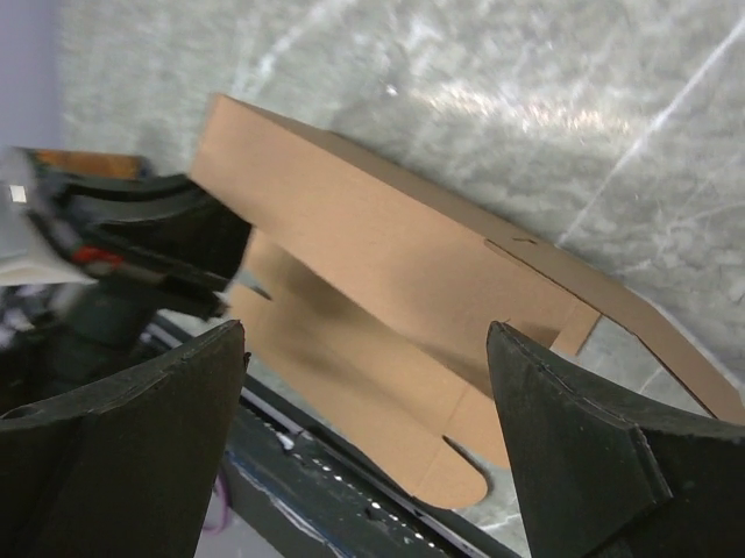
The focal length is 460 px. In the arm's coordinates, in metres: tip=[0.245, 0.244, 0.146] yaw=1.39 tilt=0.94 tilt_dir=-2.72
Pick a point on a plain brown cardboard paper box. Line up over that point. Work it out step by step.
Plain brown cardboard paper box: pixel (438, 267)
Spot straight below the gripper: (432, 311)
Error right in the picture ≈ 0.001 m
Error up in the picture ≈ 0.017 m
Picture right, in the arm's axes = (cos(yaw), sin(yaw)) = (cos(1.39), sin(1.39)) = (0.180, 0.984)
Picture up, in the arm's axes = (-sin(yaw), cos(yaw)) = (-0.984, 0.180)
Move = error right × picture right + error up × picture up = 0.001 × (0.180, 0.984) + 0.017 × (-0.984, 0.180) = (-0.017, 0.004) m
Target = tip + move = (0.245, 0.244) + (-0.017, 0.004) = (0.228, 0.248) m
Distance to move = √((-0.017)² + 0.004²) = 0.017 m
Lined up before moving (within 0.02 m)? 0.017 < 0.02, so yes
